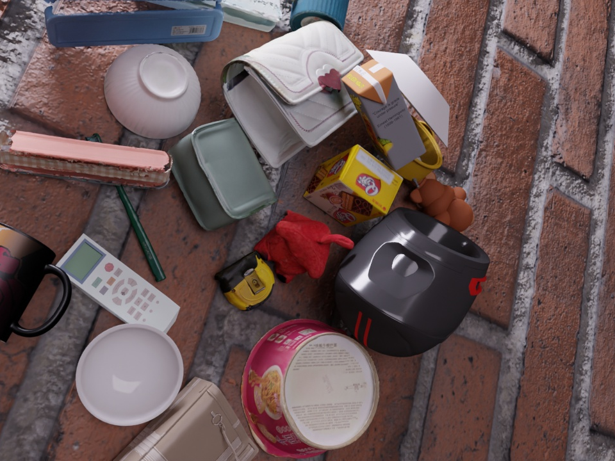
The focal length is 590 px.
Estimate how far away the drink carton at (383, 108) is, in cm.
74.8
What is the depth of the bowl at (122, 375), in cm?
64.7
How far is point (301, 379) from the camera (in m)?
0.699
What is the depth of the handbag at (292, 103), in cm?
76.9
